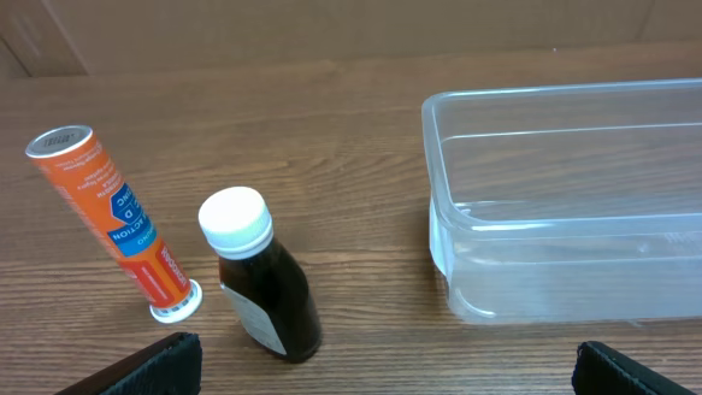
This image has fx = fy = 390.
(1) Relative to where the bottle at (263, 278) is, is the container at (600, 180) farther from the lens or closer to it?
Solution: farther
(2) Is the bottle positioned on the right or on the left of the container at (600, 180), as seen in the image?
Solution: left
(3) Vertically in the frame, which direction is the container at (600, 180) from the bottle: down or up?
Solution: up
